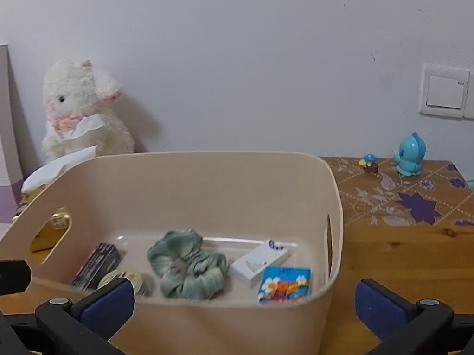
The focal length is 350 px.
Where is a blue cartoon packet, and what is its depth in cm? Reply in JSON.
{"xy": [285, 284], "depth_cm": 33.6}
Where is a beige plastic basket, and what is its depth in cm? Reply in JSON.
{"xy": [233, 335], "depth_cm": 21.8}
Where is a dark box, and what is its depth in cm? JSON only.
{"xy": [97, 259], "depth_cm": 38.2}
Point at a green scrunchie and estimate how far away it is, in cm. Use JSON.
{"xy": [187, 263], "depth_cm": 36.6}
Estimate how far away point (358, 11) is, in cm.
46.9
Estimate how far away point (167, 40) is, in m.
0.529
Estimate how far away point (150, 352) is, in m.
0.254
